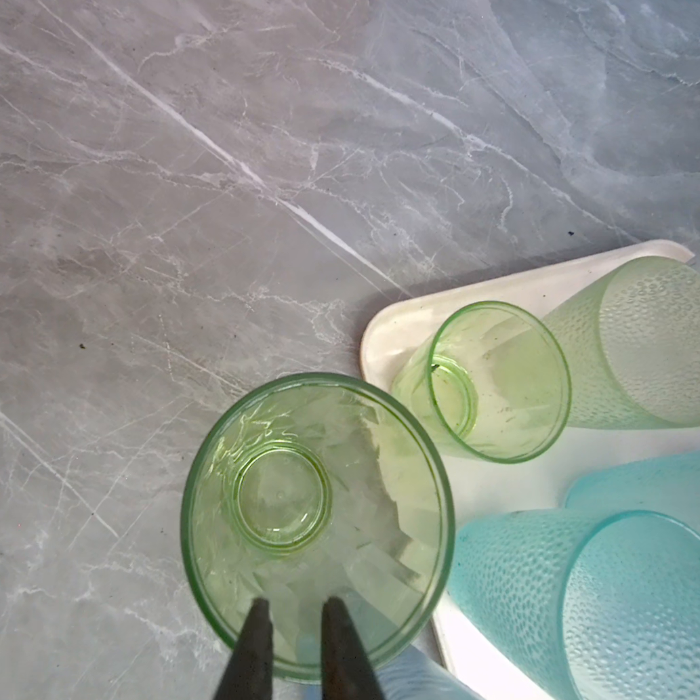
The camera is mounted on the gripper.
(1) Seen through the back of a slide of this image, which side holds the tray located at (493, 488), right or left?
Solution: left
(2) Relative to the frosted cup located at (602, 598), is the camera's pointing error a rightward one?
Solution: no
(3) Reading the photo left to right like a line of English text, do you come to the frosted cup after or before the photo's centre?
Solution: after
